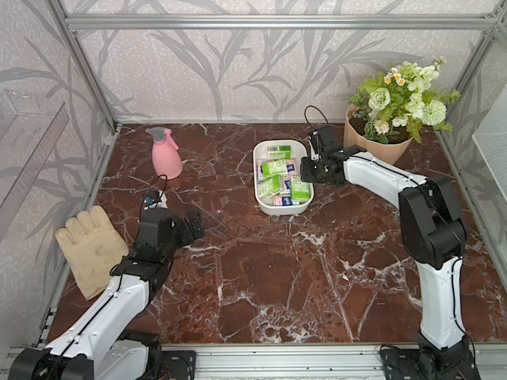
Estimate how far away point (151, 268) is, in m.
0.63
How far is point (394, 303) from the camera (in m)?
0.84
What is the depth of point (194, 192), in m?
1.05
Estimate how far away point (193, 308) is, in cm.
83.6
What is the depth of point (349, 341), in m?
0.79
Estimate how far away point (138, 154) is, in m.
1.14
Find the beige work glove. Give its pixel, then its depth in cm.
(90, 244), 93.3 cm
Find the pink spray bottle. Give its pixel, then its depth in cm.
(165, 155), 100.7 cm
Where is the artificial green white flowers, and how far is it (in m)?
(389, 101), 0.898 m
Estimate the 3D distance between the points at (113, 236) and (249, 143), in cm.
49.9
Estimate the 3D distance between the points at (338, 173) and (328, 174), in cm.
2.2
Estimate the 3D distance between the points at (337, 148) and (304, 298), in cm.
37.6
